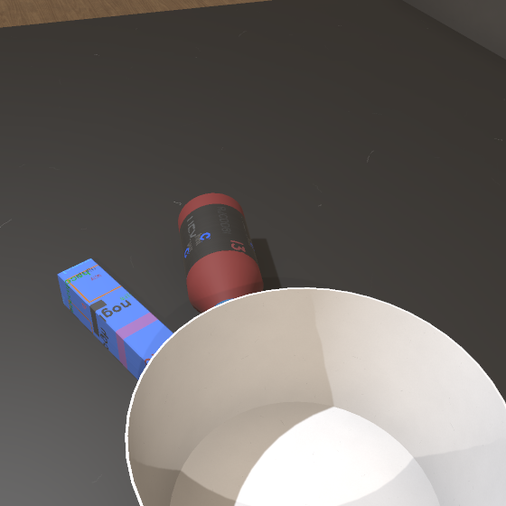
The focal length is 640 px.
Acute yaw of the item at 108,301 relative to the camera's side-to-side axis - 48°
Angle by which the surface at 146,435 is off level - 81°
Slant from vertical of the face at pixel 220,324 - 7°
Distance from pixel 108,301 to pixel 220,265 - 8.1 cm
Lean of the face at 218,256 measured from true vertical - 80°
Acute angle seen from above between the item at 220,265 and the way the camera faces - 11°
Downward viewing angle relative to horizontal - 39°
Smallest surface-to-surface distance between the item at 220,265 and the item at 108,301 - 2.2 cm
